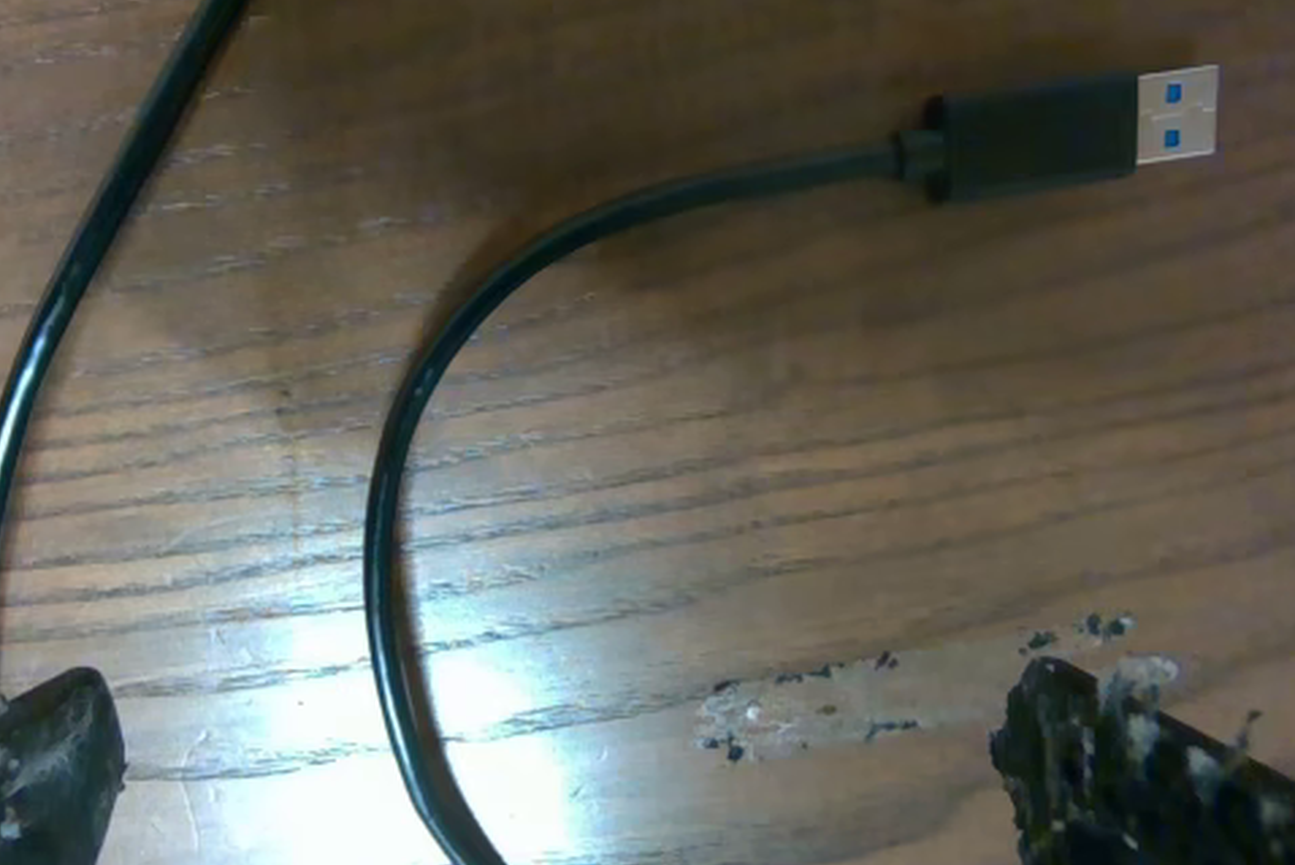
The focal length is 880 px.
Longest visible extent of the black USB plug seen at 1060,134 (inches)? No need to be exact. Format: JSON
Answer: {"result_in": 2}
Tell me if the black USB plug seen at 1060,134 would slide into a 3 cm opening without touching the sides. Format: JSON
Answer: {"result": true}
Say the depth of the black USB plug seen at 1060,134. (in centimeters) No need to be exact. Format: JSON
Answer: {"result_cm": 12}
